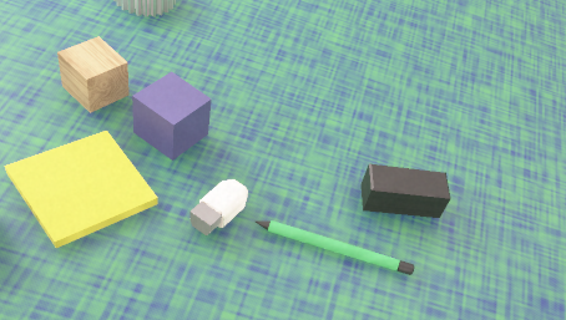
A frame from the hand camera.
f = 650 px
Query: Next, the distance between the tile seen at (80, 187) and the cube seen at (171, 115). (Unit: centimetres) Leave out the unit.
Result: 6.6
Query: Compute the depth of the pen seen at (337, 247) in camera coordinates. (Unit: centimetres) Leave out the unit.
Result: 38.9
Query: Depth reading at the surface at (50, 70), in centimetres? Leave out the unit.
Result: 45.6
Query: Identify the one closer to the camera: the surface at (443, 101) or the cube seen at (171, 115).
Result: cube seen at (171, 115)
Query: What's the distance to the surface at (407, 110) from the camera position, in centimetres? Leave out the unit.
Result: 48.8
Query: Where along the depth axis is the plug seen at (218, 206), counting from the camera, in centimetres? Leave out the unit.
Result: 38.3
